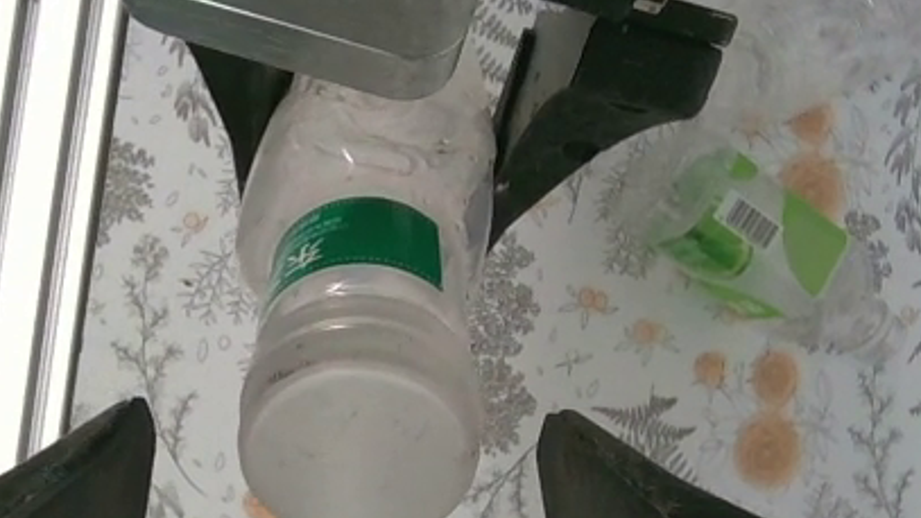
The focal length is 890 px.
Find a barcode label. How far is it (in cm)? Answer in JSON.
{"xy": [743, 216], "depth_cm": 42.6}
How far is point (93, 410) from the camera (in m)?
0.436
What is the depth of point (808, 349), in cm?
49.5
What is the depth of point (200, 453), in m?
0.443
